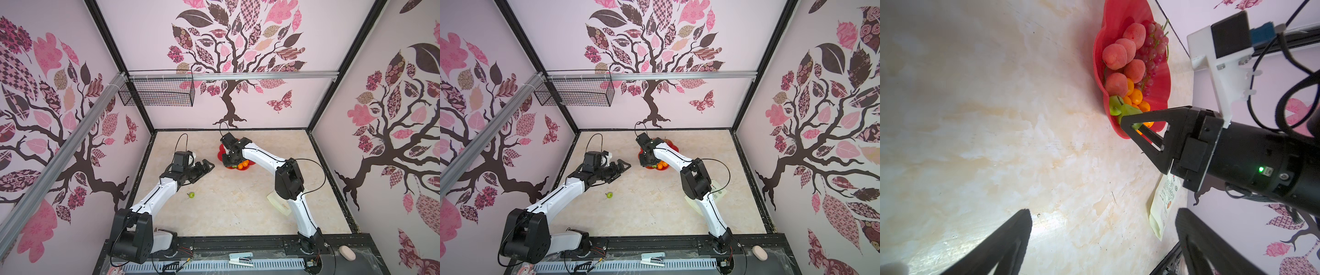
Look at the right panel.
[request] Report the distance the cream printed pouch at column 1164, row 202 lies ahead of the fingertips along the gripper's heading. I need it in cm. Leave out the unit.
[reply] 25.2
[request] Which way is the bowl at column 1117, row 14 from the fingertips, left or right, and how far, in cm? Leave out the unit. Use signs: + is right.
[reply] 3.0
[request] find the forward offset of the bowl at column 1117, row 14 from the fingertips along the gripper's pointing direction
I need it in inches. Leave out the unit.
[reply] 9.7
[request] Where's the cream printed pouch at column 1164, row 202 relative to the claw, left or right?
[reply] right
